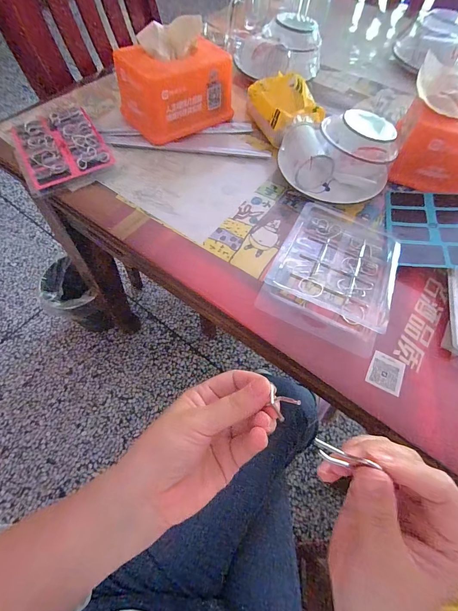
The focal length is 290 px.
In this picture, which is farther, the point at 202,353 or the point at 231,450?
the point at 202,353

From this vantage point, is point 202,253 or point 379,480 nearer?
point 379,480

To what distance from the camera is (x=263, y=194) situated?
425 mm

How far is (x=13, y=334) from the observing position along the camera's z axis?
105.6cm

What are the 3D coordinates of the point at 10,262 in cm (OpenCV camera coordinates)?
(-88.6, -17.6, 119.7)

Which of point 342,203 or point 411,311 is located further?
point 342,203

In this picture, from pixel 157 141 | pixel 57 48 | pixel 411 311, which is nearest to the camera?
pixel 411 311

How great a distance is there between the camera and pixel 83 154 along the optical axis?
0.417m

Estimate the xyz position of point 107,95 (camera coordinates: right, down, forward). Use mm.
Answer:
(-214, -370, 519)

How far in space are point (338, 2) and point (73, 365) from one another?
1.468 meters

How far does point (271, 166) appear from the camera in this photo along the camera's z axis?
1.481ft

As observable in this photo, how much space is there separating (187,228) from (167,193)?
7.3cm

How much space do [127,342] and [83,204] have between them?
74.8cm

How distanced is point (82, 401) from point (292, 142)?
967 millimetres

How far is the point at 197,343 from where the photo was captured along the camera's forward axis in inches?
42.75

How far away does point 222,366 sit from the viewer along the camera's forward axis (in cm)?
105.1

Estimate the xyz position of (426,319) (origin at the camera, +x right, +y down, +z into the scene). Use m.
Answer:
(0.230, 0.016, 0.343)

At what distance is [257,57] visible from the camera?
0.510 metres

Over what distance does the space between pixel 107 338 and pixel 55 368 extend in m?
0.193

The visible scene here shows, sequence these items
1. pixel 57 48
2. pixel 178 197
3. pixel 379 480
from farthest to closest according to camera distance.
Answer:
pixel 57 48 > pixel 178 197 > pixel 379 480

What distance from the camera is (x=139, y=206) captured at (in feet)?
1.318

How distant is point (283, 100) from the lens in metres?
0.460

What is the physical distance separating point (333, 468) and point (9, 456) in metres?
1.059
